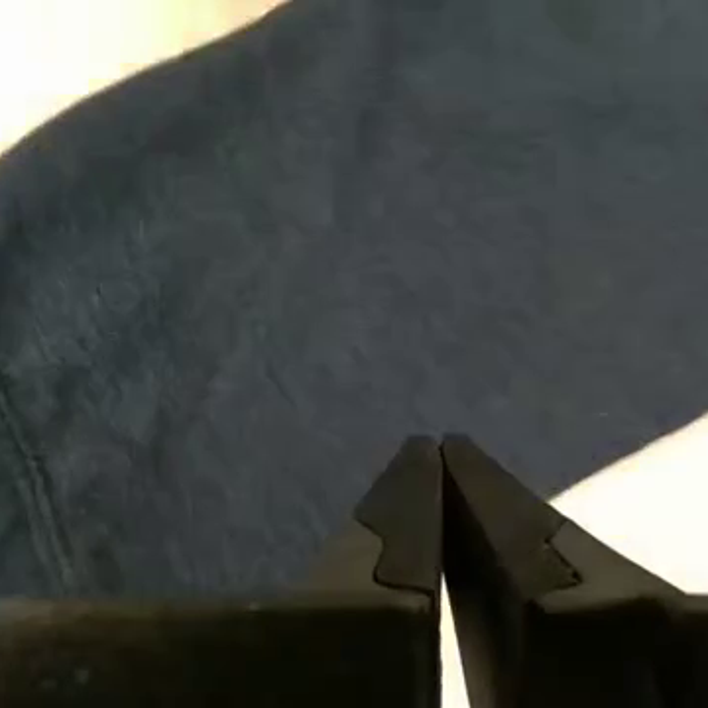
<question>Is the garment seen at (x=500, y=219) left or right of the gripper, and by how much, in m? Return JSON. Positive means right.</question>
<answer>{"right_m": 0.029}</answer>
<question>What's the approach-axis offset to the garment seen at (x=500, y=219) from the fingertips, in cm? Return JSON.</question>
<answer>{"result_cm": 10.7}</answer>
